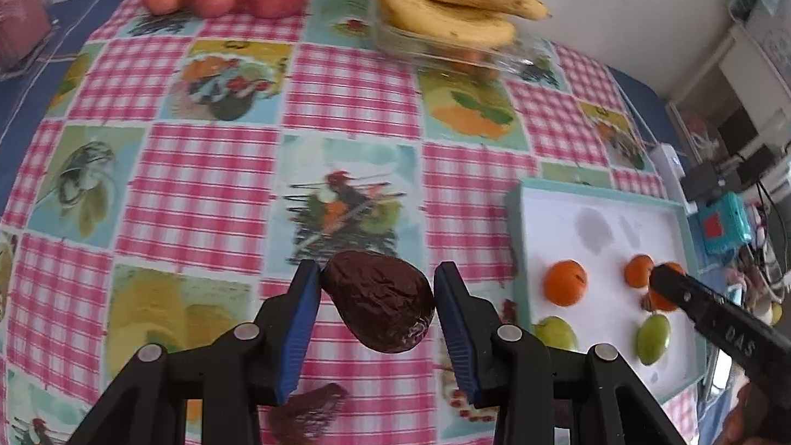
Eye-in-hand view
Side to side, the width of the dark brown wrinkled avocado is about 3 cm.
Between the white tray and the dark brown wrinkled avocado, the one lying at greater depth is the white tray.
